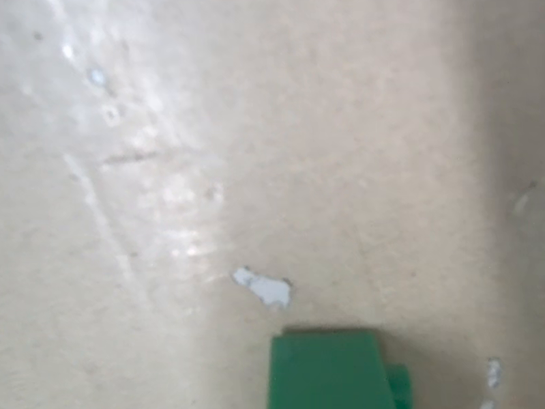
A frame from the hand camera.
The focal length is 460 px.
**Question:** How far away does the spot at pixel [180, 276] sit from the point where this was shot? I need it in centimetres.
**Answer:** 9.1 cm

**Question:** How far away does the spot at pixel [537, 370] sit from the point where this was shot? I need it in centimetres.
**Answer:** 8.7 cm

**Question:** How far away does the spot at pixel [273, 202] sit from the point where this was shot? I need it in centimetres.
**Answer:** 8.5 cm

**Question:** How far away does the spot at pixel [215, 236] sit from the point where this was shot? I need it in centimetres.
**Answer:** 8.8 cm

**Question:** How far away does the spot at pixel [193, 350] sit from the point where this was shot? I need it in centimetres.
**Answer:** 9.5 cm

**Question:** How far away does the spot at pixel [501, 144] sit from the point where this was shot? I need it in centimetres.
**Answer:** 7.6 cm

